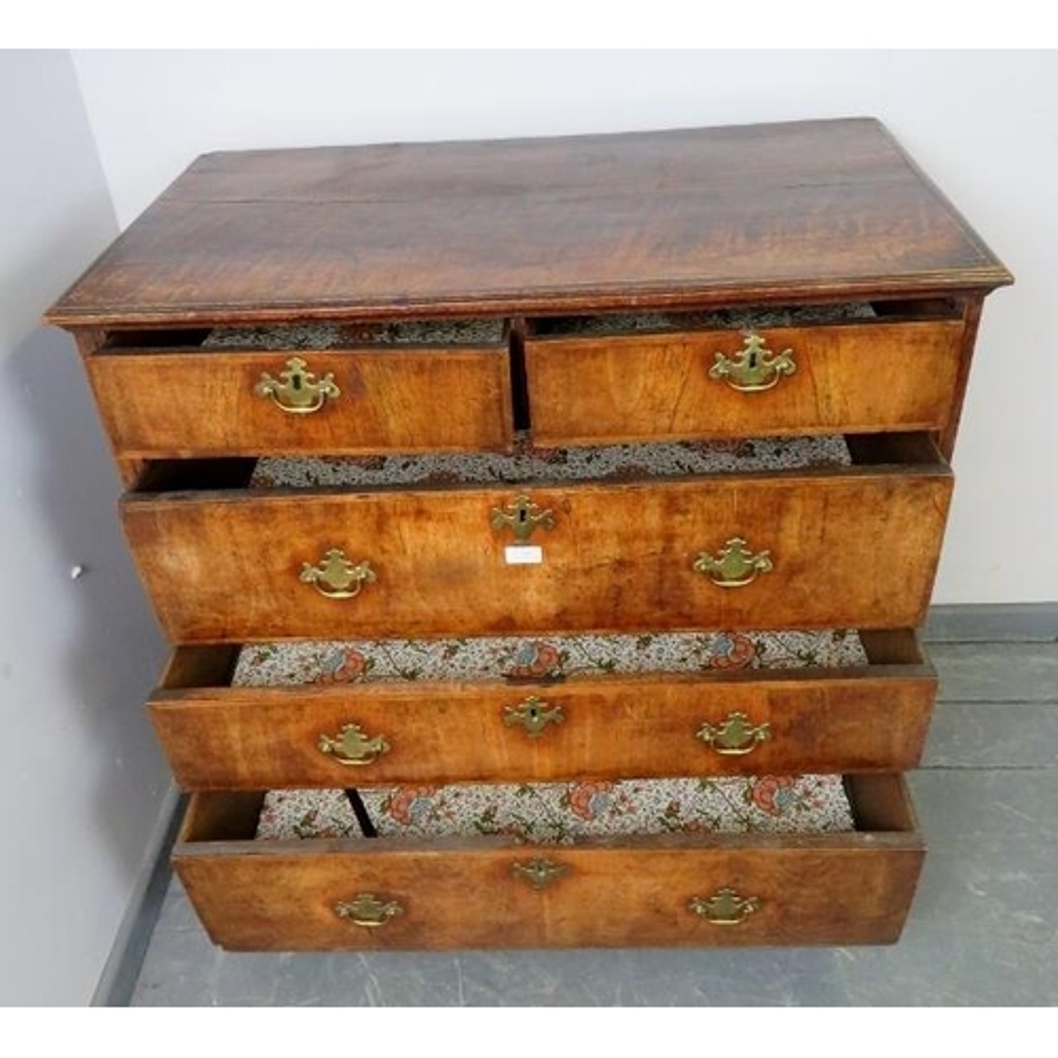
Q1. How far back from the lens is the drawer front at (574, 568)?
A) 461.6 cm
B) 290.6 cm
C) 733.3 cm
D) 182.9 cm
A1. D

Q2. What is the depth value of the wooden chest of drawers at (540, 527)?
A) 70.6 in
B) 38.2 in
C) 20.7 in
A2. A

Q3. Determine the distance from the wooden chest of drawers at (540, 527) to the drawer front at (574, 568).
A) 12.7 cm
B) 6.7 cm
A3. B

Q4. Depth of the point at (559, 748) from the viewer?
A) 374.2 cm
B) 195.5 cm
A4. B

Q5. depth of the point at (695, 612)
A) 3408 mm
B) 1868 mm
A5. B

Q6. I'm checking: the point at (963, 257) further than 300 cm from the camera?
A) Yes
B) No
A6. B

